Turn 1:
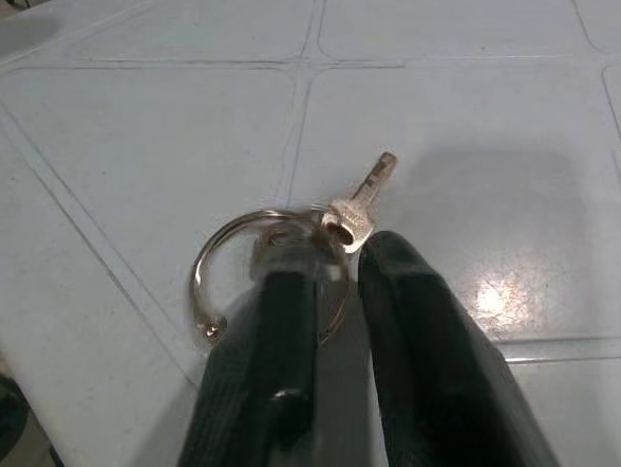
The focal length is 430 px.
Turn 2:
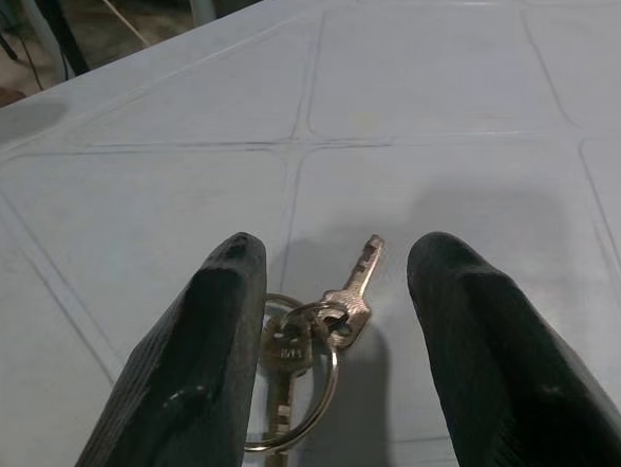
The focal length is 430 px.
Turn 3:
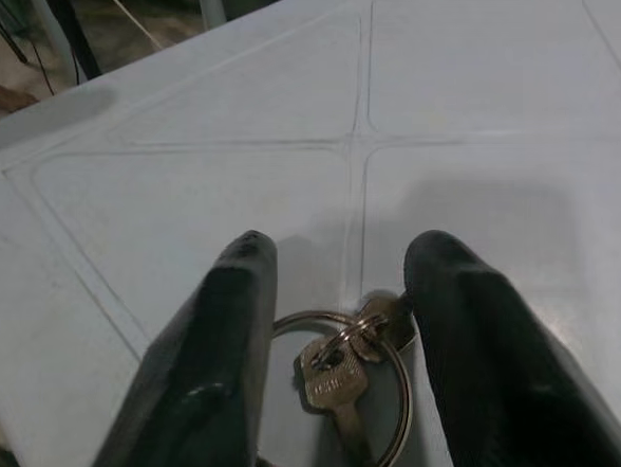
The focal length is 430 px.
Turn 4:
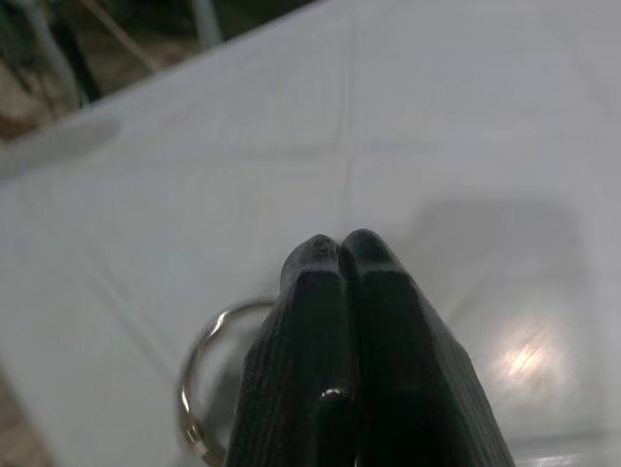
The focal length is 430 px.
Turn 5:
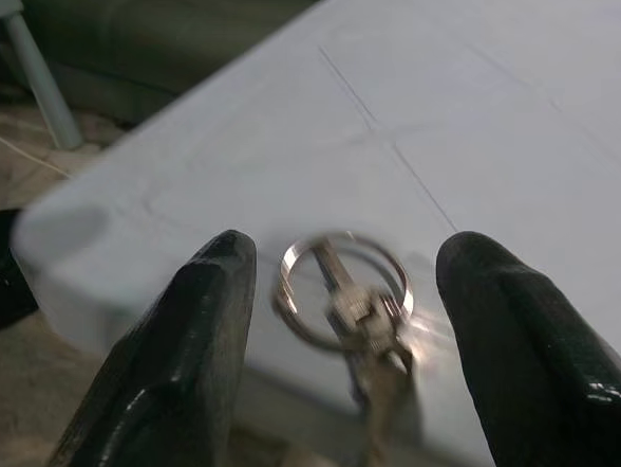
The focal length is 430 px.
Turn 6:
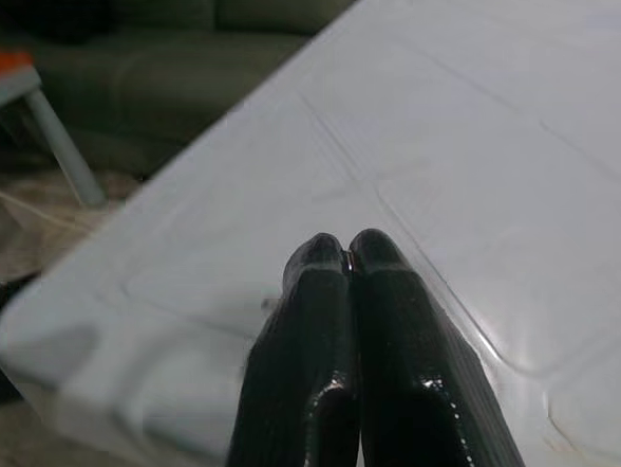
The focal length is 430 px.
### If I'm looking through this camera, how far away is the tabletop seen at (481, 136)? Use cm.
approximately 22.8 centimetres

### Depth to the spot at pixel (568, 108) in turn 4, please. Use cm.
approximately 18.2 centimetres

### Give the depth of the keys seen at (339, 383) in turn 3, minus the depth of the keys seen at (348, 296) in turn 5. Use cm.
-2.5 centimetres

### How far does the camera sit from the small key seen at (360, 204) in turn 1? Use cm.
approximately 12.4 centimetres

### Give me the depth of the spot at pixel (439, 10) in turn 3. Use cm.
approximately 20.7 centimetres

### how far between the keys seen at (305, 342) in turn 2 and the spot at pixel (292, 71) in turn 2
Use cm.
approximately 12.9 centimetres

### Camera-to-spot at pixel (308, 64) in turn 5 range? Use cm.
approximately 24.4 centimetres

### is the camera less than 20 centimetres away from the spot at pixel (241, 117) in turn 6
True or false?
false

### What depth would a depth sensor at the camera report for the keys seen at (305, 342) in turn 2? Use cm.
approximately 11.4 centimetres

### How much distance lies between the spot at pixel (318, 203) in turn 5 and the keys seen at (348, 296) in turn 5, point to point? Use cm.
approximately 4.3 centimetres

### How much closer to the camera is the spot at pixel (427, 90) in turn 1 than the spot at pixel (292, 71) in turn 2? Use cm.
4.1 centimetres

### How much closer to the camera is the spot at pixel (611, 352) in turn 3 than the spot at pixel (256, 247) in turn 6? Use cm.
6.2 centimetres

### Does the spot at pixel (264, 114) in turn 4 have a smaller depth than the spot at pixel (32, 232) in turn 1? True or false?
false

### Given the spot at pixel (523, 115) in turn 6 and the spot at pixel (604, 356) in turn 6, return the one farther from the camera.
the spot at pixel (523, 115) in turn 6

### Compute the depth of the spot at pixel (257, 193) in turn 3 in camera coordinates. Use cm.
approximately 13.8 centimetres

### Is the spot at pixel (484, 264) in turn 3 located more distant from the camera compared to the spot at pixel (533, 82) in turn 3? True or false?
false

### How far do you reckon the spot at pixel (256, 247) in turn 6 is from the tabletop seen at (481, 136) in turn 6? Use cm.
approximately 13.9 centimetres

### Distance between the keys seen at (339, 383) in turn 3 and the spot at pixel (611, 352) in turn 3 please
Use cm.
approximately 6.7 centimetres

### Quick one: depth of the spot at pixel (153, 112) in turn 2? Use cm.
approximately 17.2 centimetres

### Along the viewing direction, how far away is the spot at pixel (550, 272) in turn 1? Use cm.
approximately 11.5 centimetres

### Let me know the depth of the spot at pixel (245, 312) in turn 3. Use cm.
approximately 6.8 centimetres

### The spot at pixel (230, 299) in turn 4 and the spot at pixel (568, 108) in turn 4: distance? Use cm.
approximately 16.2 centimetres

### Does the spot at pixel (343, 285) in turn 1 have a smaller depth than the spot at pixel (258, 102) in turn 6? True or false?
true

